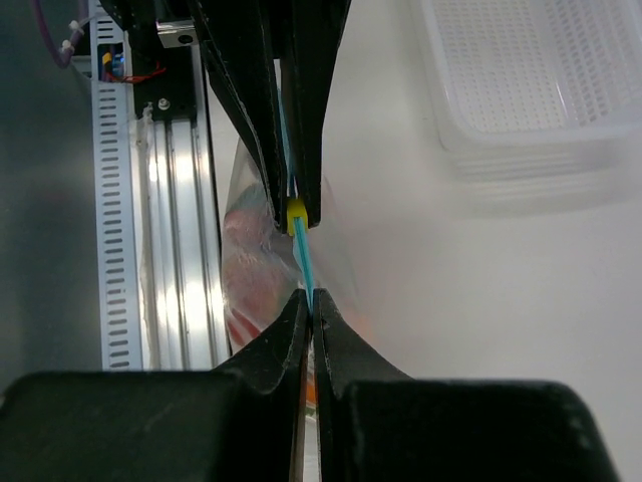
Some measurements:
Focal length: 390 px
The spot at (223,338) has a depth from the camera of 42.2 centimeters.
The camera is separated from the spot at (128,345) by 40.9 centimeters.
Of the spot at (386,53) and the spot at (104,387), the one with the larger depth is the spot at (386,53).
As far as I can tell, the spot at (410,55) is 53.2 centimeters from the camera.
From the spot at (386,53) to the spot at (104,387) it is 57.4 centimeters.
The z-distance from the camera to the spot at (502,81) is 53.9 centimeters.
